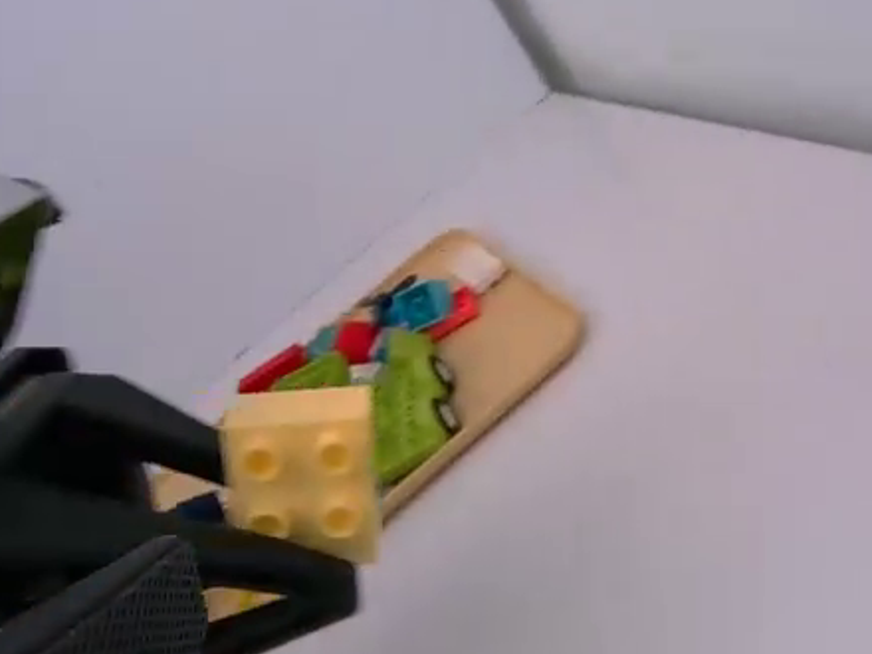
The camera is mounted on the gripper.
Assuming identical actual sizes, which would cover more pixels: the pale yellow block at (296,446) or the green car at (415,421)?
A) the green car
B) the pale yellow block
B) the pale yellow block
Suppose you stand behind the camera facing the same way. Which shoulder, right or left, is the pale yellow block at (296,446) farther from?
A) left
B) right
B) right
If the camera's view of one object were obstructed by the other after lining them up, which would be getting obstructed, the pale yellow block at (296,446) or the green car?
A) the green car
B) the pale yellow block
A) the green car
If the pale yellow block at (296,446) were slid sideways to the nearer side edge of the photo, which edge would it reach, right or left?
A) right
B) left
B) left
